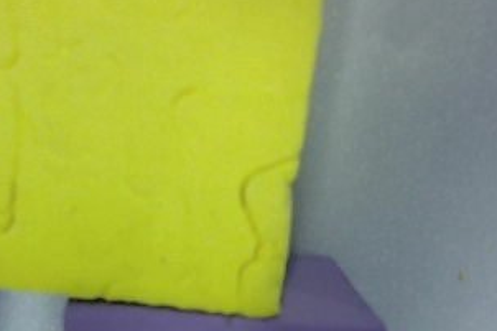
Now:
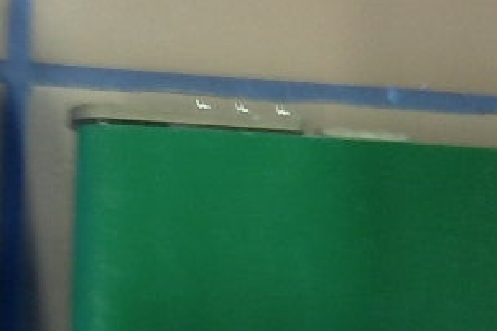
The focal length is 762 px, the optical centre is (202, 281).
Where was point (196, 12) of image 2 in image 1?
out of view
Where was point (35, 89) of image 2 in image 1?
out of view
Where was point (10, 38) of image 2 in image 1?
out of view
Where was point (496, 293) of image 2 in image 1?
out of view
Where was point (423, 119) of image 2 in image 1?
out of view
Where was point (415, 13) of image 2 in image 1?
out of view
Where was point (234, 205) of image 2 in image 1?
out of view
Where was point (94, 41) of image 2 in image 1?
out of view
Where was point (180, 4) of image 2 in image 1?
out of view
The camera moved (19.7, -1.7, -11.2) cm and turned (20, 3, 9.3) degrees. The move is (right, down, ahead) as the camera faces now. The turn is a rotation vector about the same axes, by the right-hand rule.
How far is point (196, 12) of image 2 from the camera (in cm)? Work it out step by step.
Match in image 1: out of view, so can't triangulate
Depth: about 35.0 cm
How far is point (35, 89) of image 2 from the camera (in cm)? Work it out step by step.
Match in image 1: out of view, so can't triangulate
Depth: about 34.4 cm
